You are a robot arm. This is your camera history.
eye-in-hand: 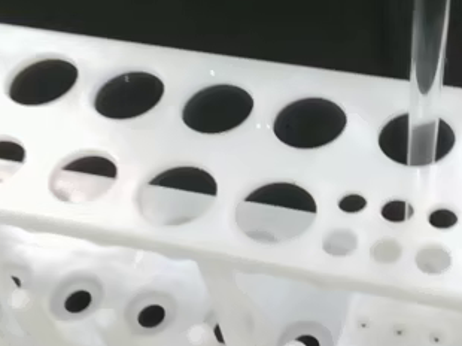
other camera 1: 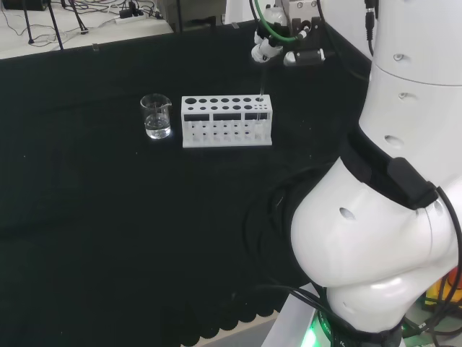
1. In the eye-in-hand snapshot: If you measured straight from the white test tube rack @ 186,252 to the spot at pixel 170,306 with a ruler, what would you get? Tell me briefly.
roughly 9.2 centimeters
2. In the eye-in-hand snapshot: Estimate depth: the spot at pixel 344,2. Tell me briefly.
41.9 centimeters, roughly.
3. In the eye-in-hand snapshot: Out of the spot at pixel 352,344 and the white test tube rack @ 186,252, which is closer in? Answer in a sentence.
It's the white test tube rack @ 186,252.
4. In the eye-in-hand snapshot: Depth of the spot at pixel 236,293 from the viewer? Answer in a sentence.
It's roughly 25.8 centimeters from the lens.
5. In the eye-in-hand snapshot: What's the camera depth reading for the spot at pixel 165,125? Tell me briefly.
Close to 26.9 centimeters.
